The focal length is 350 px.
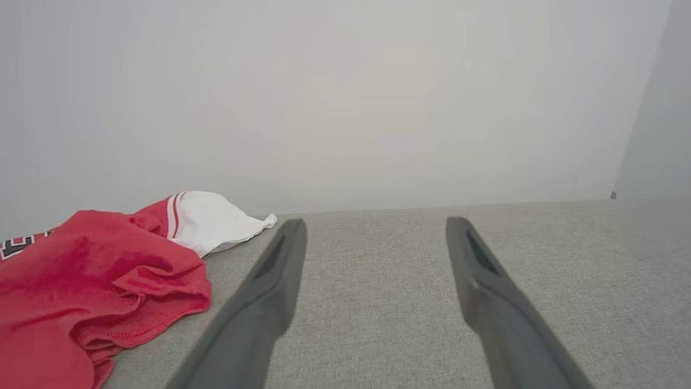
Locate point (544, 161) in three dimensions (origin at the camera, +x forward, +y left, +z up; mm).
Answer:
(674, -402, 67)

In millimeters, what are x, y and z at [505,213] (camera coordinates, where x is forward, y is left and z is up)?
(451, -213, -25)

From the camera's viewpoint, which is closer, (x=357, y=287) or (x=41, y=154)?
(x=357, y=287)

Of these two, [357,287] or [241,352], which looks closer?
[241,352]

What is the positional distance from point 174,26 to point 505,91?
55.1 centimetres

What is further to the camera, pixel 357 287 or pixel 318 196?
pixel 318 196

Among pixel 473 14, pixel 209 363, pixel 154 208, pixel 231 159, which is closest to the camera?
pixel 209 363

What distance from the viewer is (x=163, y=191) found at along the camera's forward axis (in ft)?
2.20

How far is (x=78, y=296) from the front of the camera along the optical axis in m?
0.31

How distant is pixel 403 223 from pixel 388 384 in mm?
228

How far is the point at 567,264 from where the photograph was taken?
0.33 m

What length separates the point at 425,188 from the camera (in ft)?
2.25

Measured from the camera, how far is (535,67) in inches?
23.37

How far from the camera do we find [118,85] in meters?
0.59

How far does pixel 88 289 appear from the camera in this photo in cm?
31.8

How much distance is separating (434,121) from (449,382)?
48.5 cm

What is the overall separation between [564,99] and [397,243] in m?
0.48

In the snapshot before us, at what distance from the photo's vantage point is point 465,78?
1.963ft

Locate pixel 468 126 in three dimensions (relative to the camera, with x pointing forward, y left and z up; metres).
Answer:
(0.636, -0.228, 0.127)

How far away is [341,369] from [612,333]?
21.3 centimetres

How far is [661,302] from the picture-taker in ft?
0.91

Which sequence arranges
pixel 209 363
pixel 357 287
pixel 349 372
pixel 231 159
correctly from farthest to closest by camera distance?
pixel 231 159 > pixel 357 287 > pixel 349 372 > pixel 209 363

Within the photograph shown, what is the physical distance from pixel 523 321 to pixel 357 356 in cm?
21.5
